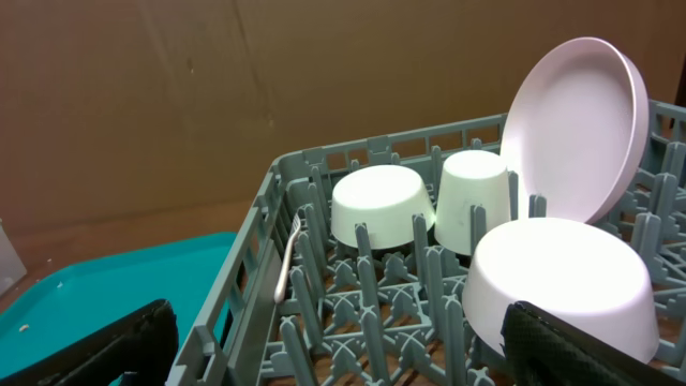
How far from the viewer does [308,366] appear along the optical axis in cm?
23.6

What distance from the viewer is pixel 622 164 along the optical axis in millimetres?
256

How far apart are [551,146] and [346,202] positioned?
222mm

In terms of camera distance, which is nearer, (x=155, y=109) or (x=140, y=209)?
(x=155, y=109)

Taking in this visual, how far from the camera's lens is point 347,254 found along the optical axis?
40.6 centimetres

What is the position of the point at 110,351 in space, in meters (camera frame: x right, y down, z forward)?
(-0.046, 0.032, 0.069)

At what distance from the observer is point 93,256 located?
1.843ft

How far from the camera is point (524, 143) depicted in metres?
0.397

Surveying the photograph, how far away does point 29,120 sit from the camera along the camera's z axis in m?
0.610

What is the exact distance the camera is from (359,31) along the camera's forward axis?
0.526 meters

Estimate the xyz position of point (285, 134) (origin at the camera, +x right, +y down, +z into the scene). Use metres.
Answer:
(-0.093, -0.098, 0.599)

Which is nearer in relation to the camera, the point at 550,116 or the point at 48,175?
the point at 550,116

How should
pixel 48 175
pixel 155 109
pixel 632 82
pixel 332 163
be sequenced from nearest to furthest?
pixel 632 82, pixel 332 163, pixel 155 109, pixel 48 175

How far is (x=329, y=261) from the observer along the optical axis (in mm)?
415

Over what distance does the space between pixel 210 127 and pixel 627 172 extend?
0.563 metres

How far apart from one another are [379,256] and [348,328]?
8.9 centimetres

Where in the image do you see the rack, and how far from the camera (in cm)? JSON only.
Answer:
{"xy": [268, 214], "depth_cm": 39.2}

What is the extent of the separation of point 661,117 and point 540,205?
0.811ft
